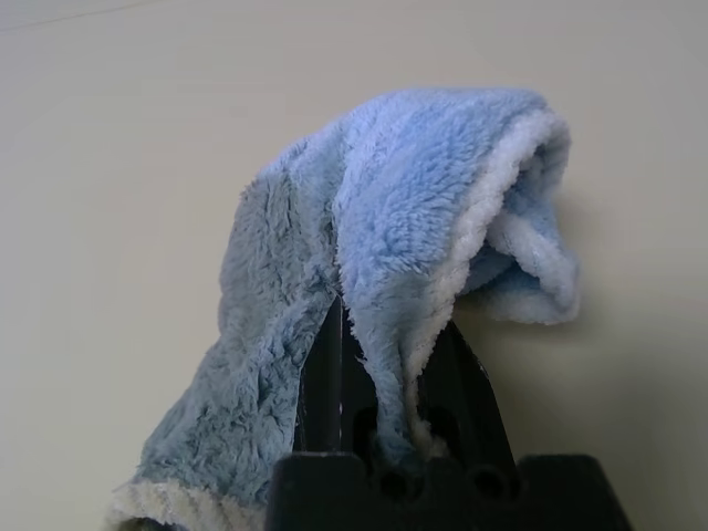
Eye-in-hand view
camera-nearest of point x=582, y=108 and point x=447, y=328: Point x=447, y=328
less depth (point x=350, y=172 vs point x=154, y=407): Point x=350, y=172
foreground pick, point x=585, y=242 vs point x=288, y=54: Point x=585, y=242
